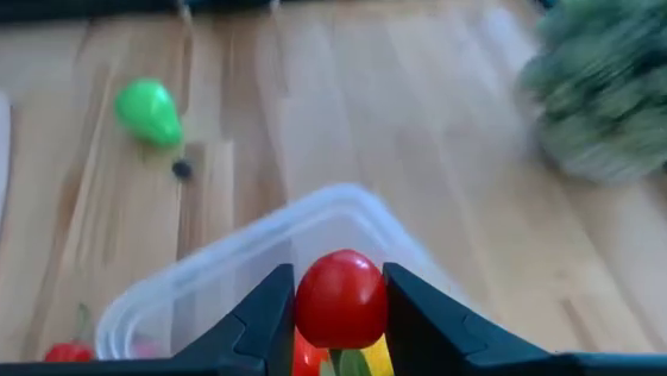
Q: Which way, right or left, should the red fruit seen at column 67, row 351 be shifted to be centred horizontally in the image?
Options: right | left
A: right
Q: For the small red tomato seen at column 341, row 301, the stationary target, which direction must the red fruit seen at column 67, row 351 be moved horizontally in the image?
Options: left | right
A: right
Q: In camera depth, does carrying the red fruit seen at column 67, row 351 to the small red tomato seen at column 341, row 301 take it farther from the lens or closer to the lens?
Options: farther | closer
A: closer
